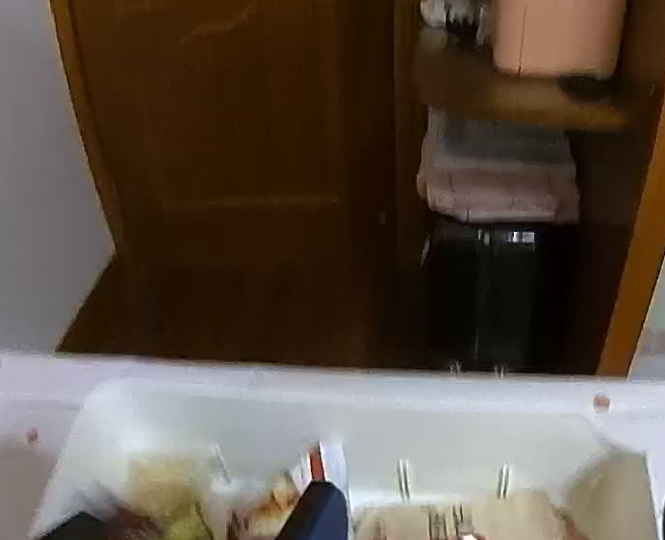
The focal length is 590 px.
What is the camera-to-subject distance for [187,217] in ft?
5.319

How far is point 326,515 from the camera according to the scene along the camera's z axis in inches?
4.27

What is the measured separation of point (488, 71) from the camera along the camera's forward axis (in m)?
0.802

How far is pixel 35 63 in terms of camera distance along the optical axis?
4.122 feet

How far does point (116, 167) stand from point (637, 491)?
5.187 feet

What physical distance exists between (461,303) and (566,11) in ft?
2.009

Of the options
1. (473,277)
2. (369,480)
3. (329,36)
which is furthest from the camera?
(329,36)

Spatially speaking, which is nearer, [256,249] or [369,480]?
[369,480]

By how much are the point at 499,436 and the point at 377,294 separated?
1.212m

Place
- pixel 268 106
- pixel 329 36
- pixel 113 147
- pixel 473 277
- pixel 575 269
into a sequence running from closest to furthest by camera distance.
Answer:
1. pixel 575 269
2. pixel 473 277
3. pixel 329 36
4. pixel 268 106
5. pixel 113 147

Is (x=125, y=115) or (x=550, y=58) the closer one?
(x=550, y=58)

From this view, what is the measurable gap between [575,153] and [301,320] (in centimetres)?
77.7

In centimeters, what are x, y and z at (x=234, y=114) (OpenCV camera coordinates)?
(-25.7, -38.2, 141.7)

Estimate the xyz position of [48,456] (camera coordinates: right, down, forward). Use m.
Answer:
(-0.233, 0.133, 0.410)

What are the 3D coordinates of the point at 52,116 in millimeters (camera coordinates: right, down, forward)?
(-742, -396, 1363)

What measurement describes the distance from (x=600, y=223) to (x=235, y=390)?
70.4 cm

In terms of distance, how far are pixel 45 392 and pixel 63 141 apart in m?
1.158

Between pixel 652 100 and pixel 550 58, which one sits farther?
pixel 550 58

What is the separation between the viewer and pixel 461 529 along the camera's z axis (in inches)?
11.42

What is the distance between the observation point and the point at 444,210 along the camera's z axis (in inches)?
39.58

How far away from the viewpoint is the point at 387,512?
1.065 feet

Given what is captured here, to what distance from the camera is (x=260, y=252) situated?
165.7cm

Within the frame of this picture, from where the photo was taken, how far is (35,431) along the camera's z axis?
0.431m
